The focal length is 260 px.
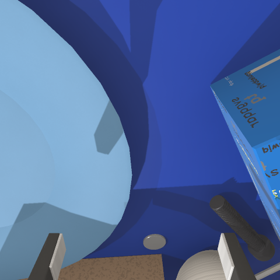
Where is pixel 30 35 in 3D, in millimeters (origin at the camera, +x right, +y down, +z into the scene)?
(-47, -44, 112)

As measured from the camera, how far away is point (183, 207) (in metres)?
0.198

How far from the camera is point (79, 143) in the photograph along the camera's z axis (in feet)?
0.489

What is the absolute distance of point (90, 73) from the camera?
0.120 metres

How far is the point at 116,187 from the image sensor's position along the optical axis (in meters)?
0.162

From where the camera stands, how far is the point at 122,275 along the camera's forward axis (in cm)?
21.5

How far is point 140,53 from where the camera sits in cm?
13.3

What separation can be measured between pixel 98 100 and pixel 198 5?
0.212ft

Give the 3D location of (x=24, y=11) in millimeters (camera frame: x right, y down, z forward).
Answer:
(-46, -51, 105)

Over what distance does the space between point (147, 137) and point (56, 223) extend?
0.307ft

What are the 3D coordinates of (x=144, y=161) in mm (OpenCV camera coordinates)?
(3, 14, 172)

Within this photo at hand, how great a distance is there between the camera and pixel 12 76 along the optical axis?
5.04 inches

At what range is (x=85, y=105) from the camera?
132 mm

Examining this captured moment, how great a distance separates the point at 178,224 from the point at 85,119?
12.2cm

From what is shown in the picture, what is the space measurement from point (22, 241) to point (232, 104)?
17.9 centimetres

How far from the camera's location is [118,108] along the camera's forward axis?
0.150m
